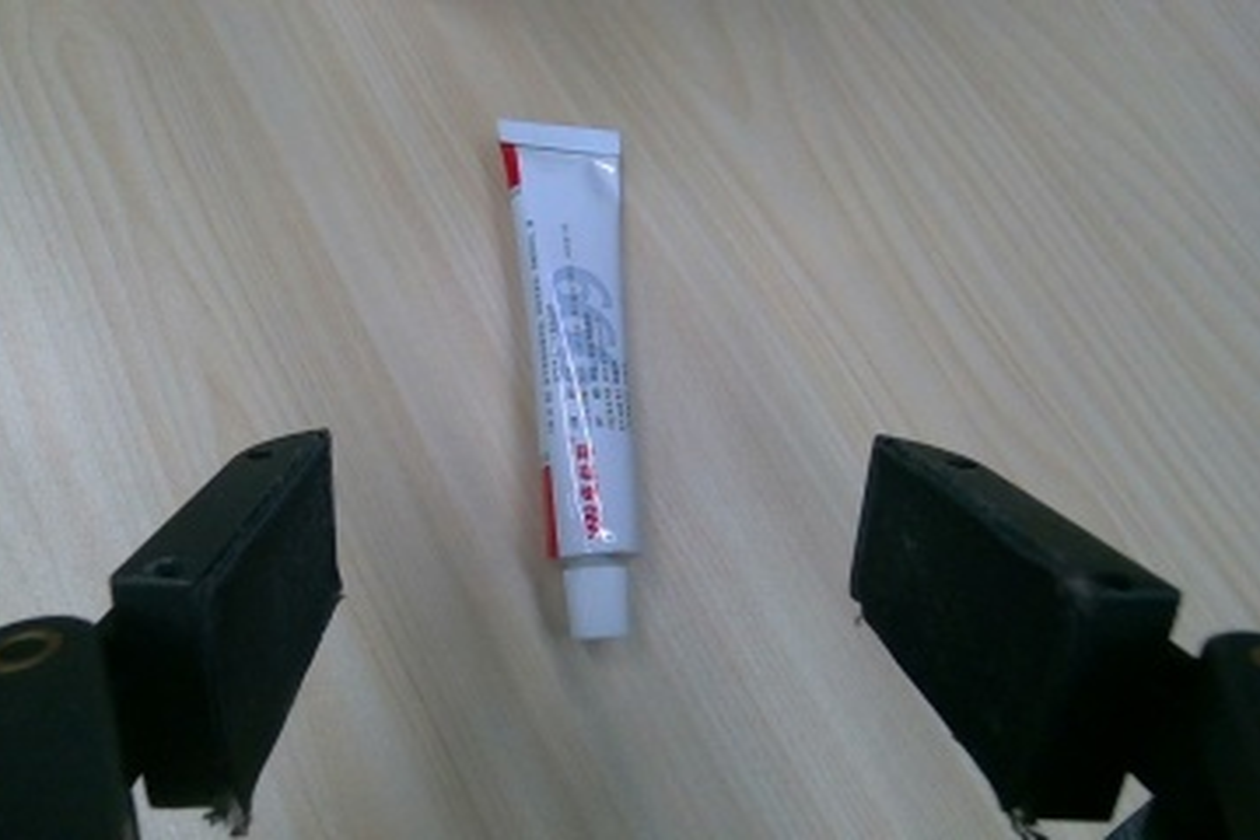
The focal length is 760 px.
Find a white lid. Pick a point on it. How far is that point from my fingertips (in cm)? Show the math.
Where the fingertips would meet: at (580, 464), depth ≈ 11.2 cm
White lid: at (596, 586), depth ≈ 17.0 cm
Forward = object depth - fingertip depth = 17.0 - 11.2 = 5.8 cm
Right of the fingertips ≈ 0.8 cm
Down from the fingertips ≈ 3.1 cm
Distance = √(forward² + right² + down²) = √(5.8² + 0.8² + 3.1²) = 6.6 cm
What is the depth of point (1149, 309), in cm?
23.5
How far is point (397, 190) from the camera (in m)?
0.205
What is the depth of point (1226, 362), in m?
0.235
